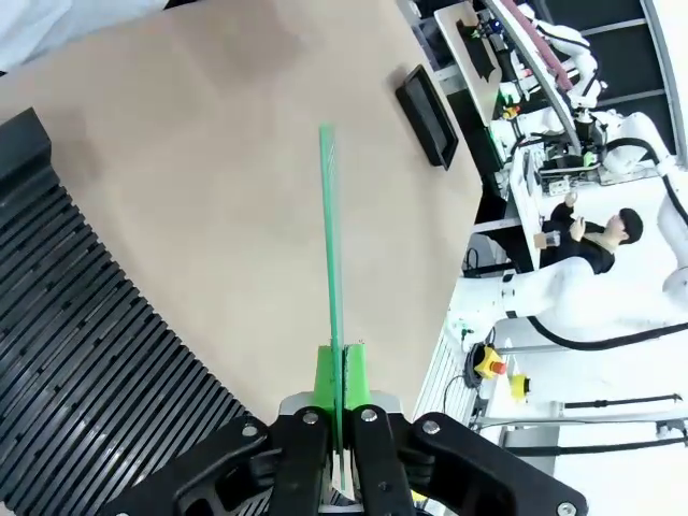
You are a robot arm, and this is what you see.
more distant of pixel <409, 433> / pixel <639, 85>: pixel <639, 85>
pixel <298, 143>-pixel <82, 374> closer to camera: pixel <82, 374>
range pixel <82, 374> to pixel <25, 131> (inches): 5.9
more distant: pixel <36, 199> or pixel <491, 156>: pixel <491, 156>
distance between pixel <639, 85> and pixel <298, 143> (inches): 189.9
pixel <25, 131> z distance from camera (inches): 6.4
pixel <36, 199> ↔ pixel <491, 156> distance (inches): 73.8
